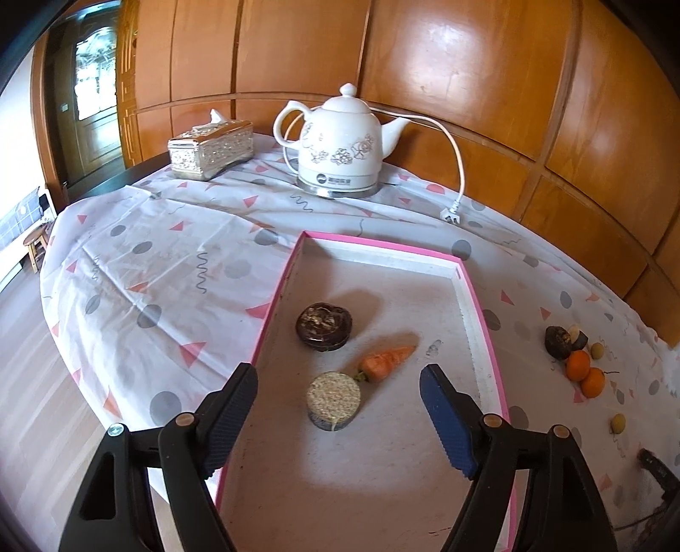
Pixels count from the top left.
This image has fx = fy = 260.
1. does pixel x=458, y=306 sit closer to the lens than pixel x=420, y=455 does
No.
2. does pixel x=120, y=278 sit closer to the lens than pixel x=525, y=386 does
No.
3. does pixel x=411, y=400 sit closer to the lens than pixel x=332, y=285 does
Yes.
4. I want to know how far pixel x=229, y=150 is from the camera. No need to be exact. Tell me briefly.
About 45 cm.
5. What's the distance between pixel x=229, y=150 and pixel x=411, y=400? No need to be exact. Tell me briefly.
Roughly 54 cm.
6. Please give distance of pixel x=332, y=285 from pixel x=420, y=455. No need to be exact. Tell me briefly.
Close to 18 cm.
